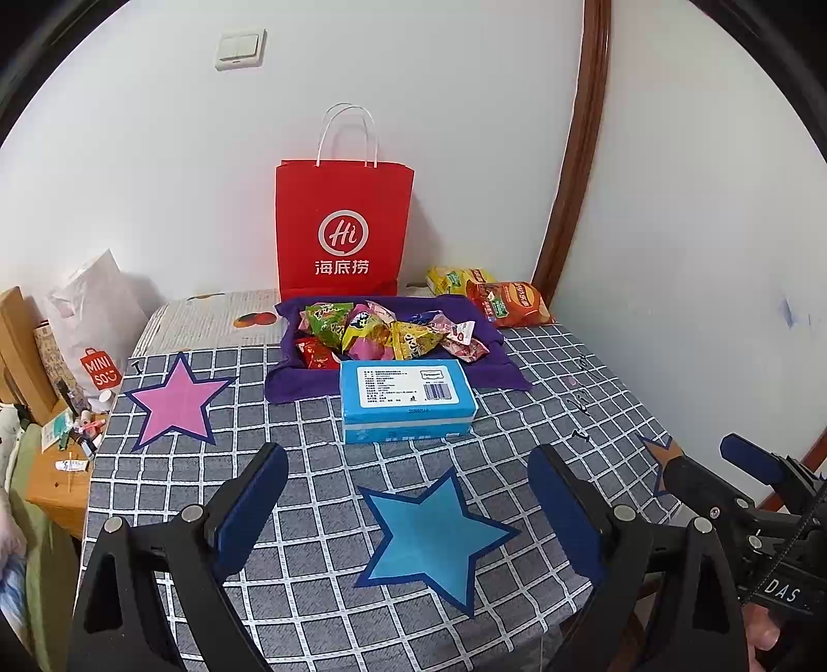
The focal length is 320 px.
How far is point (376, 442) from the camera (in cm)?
37.2
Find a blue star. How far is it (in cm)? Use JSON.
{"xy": [434, 542], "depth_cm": 28.0}
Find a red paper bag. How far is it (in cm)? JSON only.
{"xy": [340, 213], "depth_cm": 47.6}
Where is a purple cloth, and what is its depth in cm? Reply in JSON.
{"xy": [288, 381], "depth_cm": 39.6}
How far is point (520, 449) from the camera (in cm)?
39.5
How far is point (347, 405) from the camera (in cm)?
34.1
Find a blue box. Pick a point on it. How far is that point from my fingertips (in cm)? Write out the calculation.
Where the fingertips would meet: pixel (407, 441), depth ≈ 13.1 cm
Blue box: pixel (417, 397), depth ≈ 36.3 cm
Forward = object depth - fingertip depth = 36.3 - 13.1 = 23.2 cm
Right of the fingertips ≈ 1.2 cm
Down from the fingertips ≈ 1.0 cm
Straight-line distance = √(forward² + right² + down²) = √(23.2² + 1.2² + 1.0²) = 23.3 cm
